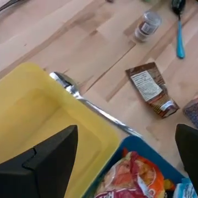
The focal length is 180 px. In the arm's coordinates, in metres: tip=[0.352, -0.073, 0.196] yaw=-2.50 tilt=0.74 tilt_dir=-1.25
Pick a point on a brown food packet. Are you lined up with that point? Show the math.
Brown food packet: at (151, 89)
Spot straight below the gripper: (84, 153)
Gap right in the picture ≈ 0.129 m
Gap up in the picture ≈ 0.124 m
Picture right, in the arm's axes = (cos(yaw), sin(yaw)) = (cos(-2.50), sin(-2.50)) = (-0.801, -0.598)
Picture up, in the arm's axes = (-sin(yaw), cos(yaw)) = (0.598, -0.801)
Move = gap right × picture right + gap up × picture up = 0.129 × (-0.801, -0.598) + 0.124 × (0.598, -0.801) = (-0.029, -0.176) m
New position = tip + move = (0.352, -0.073) + (-0.029, -0.176) = (0.323, -0.249) m
Length of the move = √((-0.029)² + (-0.176)²) = 0.178 m
Lined up (within 0.02 m)? 0.178 ≥ 0.02, so no
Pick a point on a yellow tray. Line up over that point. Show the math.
Yellow tray: at (16, 126)
Spot straight below the gripper: (84, 153)
Gap right in the picture ≈ -0.111 m
Gap up in the picture ≈ 0.040 m
Picture right, in the arm's axes = (cos(yaw), sin(yaw)) = (cos(-2.50), sin(-2.50)) = (-0.801, -0.598)
Picture up, in the arm's axes = (-sin(yaw), cos(yaw)) = (0.598, -0.801)
Move = gap right × picture right + gap up × picture up = -0.111 × (-0.801, -0.598) + 0.040 × (0.598, -0.801) = (0.113, 0.034) m
New position = tip + move = (0.352, -0.073) + (0.113, 0.034) = (0.465, -0.039) m
Length of the move = √(0.113² + 0.034²) = 0.118 m
Lined up before the move (within 0.02 m)? 0.118 ≥ 0.02, so no
